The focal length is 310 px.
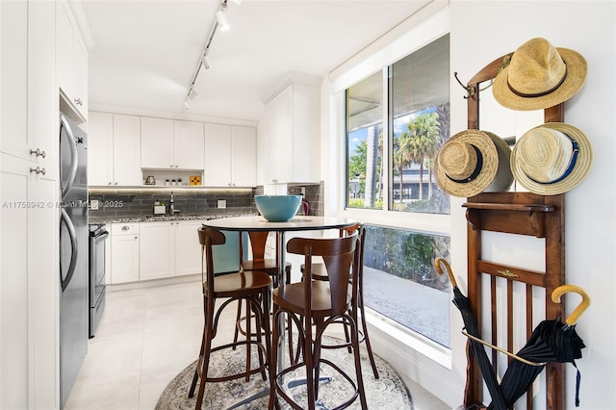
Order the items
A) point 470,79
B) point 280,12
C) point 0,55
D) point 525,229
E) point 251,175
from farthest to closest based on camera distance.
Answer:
point 251,175, point 280,12, point 470,79, point 525,229, point 0,55

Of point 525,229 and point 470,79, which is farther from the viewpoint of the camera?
point 470,79

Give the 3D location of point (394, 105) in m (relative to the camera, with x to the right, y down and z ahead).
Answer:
(0.73, -0.84, 2.59)

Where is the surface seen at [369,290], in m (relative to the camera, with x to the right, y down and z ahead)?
(0.59, 0.83, 2.99)

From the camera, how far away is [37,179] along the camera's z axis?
1363 millimetres

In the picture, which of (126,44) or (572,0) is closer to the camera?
(572,0)

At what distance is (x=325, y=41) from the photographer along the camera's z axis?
8.46ft

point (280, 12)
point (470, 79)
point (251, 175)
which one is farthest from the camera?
point (251, 175)

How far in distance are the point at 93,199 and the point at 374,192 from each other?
409cm

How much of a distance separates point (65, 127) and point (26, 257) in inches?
33.9

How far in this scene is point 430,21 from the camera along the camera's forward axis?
2.11m

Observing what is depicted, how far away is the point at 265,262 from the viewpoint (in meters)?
2.37

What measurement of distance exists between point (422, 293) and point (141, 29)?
9.71 feet

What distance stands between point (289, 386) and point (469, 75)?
2086mm

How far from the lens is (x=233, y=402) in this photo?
5.96ft

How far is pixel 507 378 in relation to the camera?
1344mm

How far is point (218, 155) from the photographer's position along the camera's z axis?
4.91 meters

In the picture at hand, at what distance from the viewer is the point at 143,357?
2381 mm

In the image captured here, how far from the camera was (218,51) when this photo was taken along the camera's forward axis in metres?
2.70

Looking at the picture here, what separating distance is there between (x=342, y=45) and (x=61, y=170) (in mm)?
2249

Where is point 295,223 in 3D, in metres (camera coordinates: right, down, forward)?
(-0.07, 0.10, 1.68)

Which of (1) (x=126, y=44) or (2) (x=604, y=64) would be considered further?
(1) (x=126, y=44)

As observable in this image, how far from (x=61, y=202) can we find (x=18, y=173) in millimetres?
604
